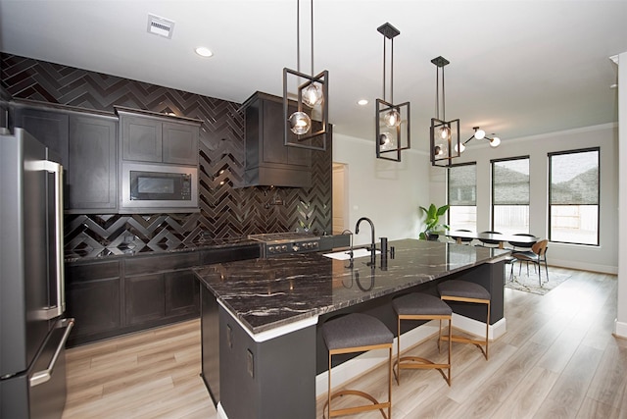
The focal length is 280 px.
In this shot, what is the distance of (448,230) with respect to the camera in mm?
7797

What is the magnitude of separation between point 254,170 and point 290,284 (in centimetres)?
257

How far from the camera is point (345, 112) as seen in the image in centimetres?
461

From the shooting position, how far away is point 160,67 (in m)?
3.07

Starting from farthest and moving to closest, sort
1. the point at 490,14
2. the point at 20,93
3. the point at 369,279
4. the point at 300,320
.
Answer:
the point at 20,93 > the point at 490,14 > the point at 369,279 > the point at 300,320

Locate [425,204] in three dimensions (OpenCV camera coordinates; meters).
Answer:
(3.20, -0.14, 8.07)

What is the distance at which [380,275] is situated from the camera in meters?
1.90

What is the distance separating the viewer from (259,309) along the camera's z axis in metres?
1.32

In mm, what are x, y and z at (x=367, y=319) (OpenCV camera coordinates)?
(350, 706, 1819)

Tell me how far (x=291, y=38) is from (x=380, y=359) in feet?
9.71

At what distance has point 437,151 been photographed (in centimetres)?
298

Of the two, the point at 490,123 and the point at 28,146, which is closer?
the point at 28,146

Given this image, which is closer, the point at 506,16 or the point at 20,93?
the point at 506,16

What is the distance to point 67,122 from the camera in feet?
9.30

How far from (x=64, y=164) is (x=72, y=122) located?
44 centimetres

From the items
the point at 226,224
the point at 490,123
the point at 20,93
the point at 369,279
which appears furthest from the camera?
the point at 490,123

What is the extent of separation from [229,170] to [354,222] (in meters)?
3.01

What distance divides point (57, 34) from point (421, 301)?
151 inches

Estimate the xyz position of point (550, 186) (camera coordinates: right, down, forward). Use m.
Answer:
(5.14, -0.49, 6.14)

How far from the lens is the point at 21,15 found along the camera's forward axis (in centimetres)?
222

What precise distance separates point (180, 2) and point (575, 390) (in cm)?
413

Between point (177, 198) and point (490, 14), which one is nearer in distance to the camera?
point (490, 14)

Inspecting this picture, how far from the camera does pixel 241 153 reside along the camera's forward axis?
13.8 feet
